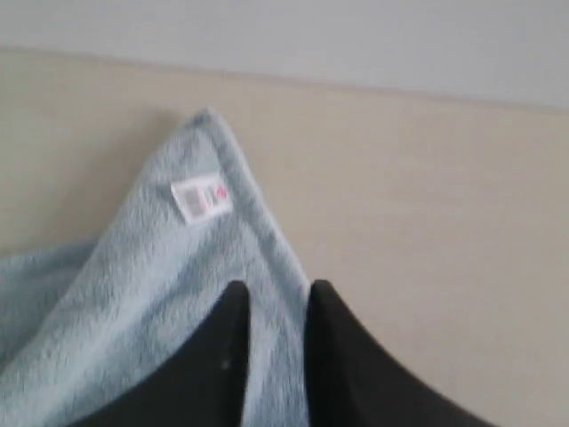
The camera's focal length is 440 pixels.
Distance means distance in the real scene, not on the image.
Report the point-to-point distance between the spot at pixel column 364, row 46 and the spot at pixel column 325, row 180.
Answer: My estimate is 4.6 inches.
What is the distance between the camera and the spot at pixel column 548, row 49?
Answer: Roughly 14.4 inches.
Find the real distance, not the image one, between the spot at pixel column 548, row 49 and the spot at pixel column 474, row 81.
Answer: 2.5 inches or so.
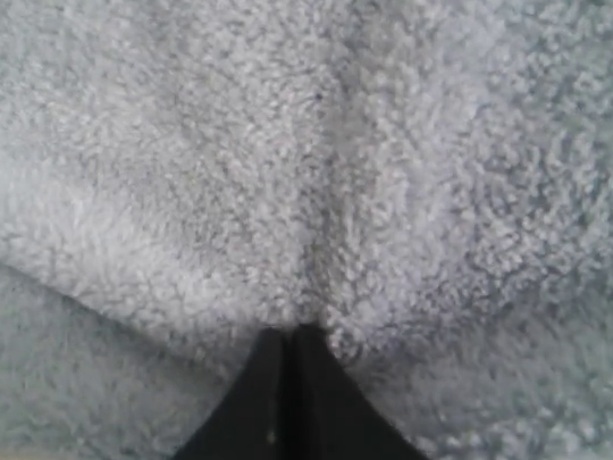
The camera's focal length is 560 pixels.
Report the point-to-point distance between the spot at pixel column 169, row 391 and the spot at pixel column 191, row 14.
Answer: My estimate is 3.3 inches.
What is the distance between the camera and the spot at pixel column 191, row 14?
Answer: Roughly 4.6 inches.
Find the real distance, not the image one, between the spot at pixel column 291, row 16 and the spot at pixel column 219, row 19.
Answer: 0.6 inches or so.
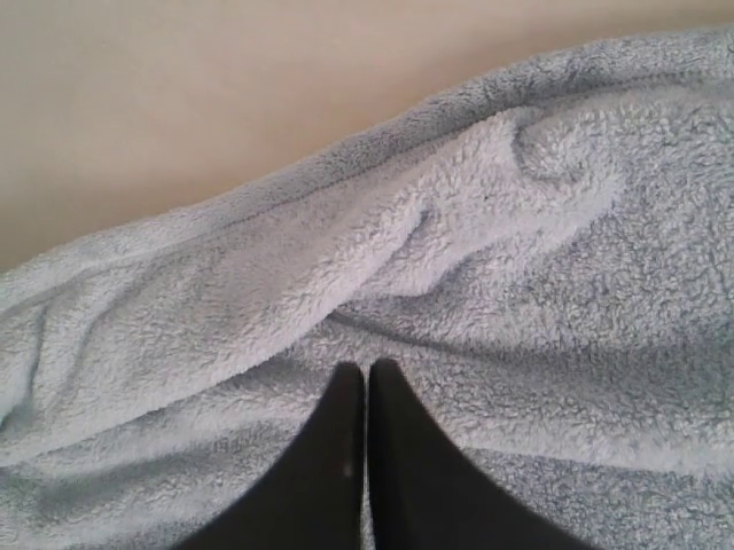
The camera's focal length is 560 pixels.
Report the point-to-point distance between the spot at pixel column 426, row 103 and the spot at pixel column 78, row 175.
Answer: My estimate is 7.5 inches.
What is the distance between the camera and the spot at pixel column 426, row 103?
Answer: Roughly 9.3 inches.
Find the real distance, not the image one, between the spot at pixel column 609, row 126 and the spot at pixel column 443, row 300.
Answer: 3.5 inches or so.
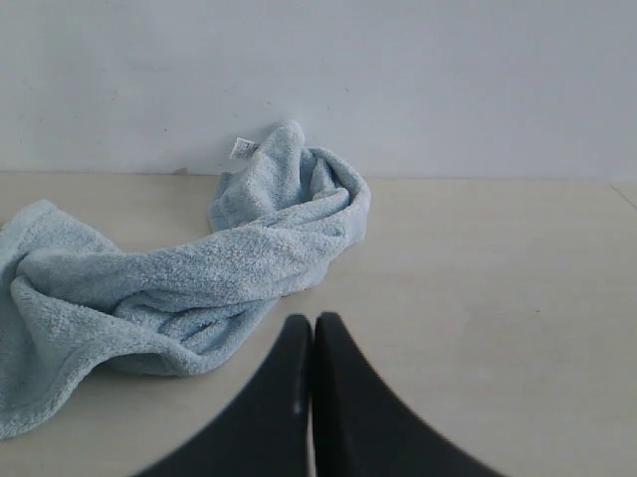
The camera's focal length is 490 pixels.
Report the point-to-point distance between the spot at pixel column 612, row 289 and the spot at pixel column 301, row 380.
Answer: My estimate is 18.5 inches.
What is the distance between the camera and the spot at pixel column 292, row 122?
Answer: Roughly 25.2 inches.
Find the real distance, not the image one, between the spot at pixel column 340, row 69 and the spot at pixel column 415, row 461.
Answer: 22.8 inches or so.
